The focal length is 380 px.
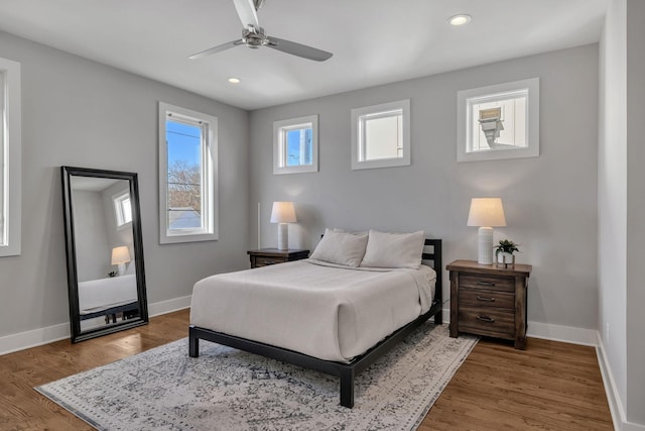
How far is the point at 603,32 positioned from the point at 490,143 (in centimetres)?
128

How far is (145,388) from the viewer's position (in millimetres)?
2615

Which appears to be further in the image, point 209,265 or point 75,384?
point 209,265

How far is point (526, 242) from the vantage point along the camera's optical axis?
3766 millimetres

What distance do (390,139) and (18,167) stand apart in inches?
150

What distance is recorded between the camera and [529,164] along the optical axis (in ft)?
12.3

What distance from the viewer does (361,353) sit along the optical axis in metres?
2.51

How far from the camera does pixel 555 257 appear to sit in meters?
3.63

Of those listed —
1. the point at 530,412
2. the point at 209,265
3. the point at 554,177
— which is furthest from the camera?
the point at 209,265

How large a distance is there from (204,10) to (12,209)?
2395 millimetres

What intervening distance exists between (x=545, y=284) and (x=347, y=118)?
2.92 m

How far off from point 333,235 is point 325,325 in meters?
2.06

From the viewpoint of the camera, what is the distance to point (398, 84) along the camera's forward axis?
4512 millimetres

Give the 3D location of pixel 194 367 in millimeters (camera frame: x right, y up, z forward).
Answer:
(-1005, -1191, 2961)

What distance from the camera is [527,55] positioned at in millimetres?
3740

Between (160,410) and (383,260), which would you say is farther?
(383,260)

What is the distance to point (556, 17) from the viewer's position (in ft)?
9.89

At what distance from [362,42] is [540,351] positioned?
3186 mm

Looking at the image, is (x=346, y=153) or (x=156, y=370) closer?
(x=156, y=370)

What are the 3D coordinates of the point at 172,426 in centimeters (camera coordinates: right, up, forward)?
(-85, -119, 214)

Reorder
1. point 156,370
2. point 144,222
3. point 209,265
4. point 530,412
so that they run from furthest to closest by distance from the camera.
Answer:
point 209,265
point 144,222
point 156,370
point 530,412

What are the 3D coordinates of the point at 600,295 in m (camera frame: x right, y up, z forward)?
(2.38, -0.68, 3.24)

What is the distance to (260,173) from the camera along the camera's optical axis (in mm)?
5727
